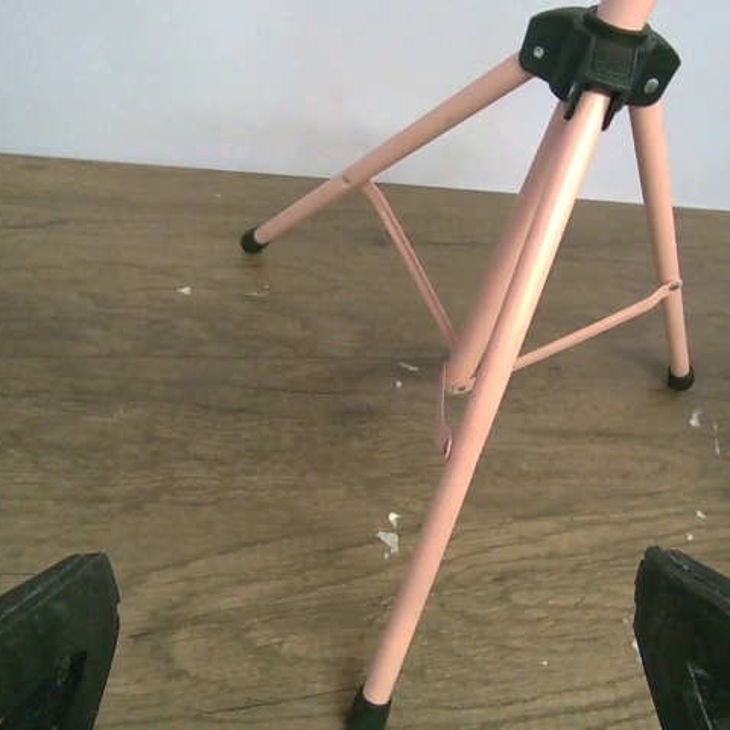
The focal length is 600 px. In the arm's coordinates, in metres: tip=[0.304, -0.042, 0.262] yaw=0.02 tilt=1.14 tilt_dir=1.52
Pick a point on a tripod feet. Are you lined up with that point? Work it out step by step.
Tripod feet: pixel (250, 244)
Where the gripper would land if lowered straight down: below the image
Error right in the image: about -0.067 m
Error up in the image: about 0.362 m
Image right, in the arm's axes = (cos(yaw), sin(yaw)) = (cos(0.02), sin(0.02)) = (1.000, 0.020)
Image up, in the arm's axes = (-sin(yaw), cos(yaw)) = (-0.020, 1.000)
Move = error right * image right + error up * image up = -0.067 * (1.000, 0.020) + 0.362 * (-0.020, 1.000) = (-0.074, 0.361) m
Target = tip + move = (0.304, -0.042) + (-0.074, 0.361) = (0.230, 0.319) m
Length of the move = sqrt((-0.074)^2 + 0.361^2) = 0.369 m
Lined up (within 0.02 m)? 0.369 >= 0.02, so no
